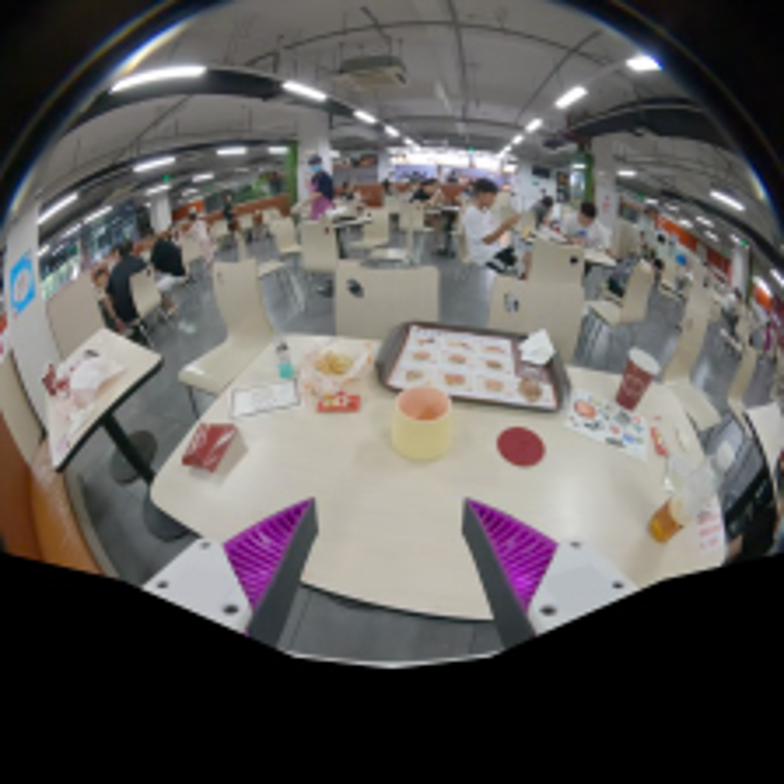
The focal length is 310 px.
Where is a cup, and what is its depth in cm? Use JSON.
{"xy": [411, 425], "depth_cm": 44.2}
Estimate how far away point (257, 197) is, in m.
6.020
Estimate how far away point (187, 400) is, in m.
1.806
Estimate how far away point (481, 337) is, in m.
0.782
